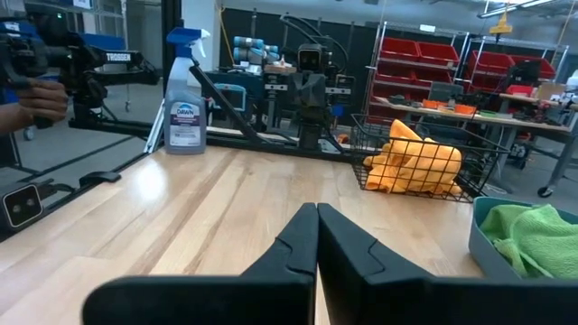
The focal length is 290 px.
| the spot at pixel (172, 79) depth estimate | 26 in |
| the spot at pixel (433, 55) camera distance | 151 in |
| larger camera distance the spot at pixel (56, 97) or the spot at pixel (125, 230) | the spot at pixel (56, 97) |
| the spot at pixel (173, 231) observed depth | 16 in |
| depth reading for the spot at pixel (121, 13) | 156 in |
